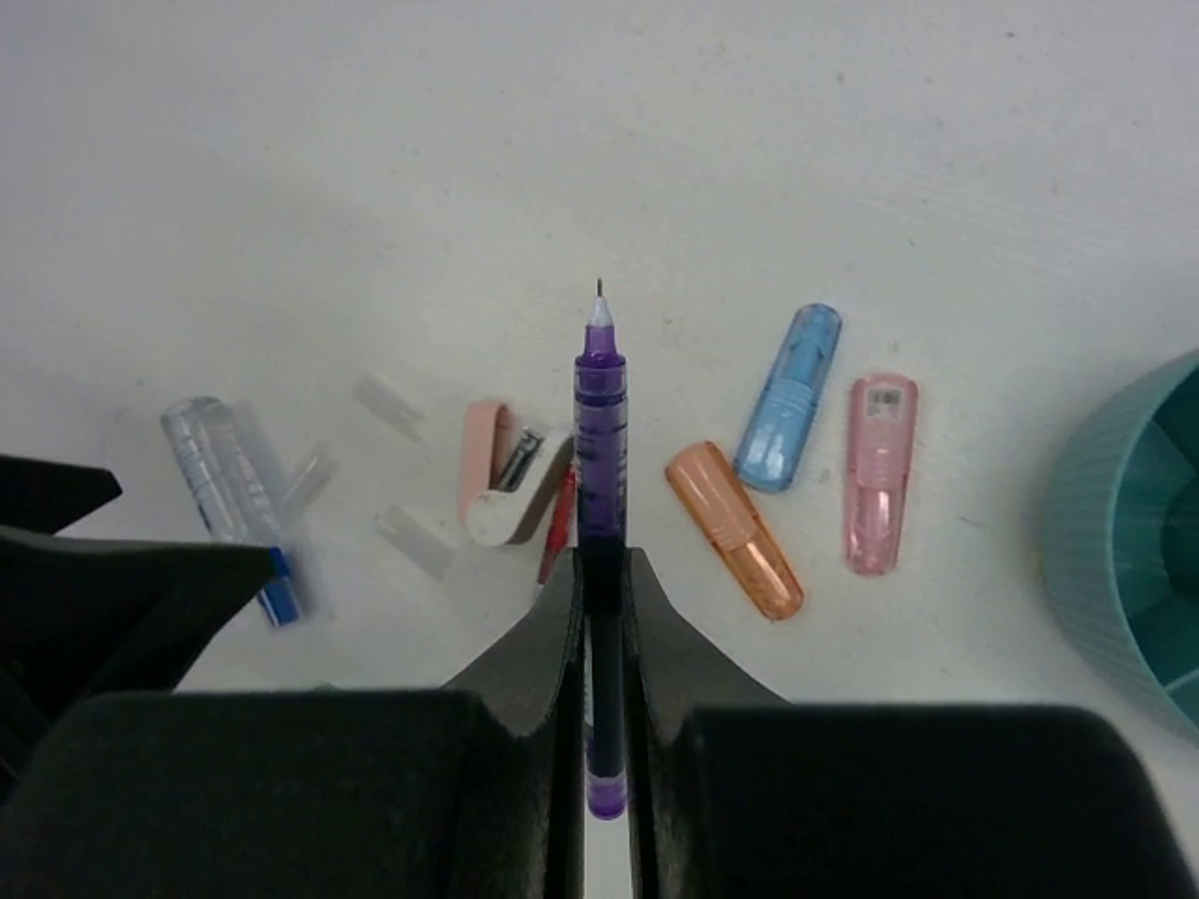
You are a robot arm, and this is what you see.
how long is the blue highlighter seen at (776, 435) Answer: Approximately 86 mm.
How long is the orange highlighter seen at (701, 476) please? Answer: About 85 mm, I think.
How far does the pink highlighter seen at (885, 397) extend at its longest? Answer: It's about 85 mm long.
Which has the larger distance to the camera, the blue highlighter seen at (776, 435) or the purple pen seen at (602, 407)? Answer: That would be the blue highlighter.
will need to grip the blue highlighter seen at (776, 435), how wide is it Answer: About 25 mm.
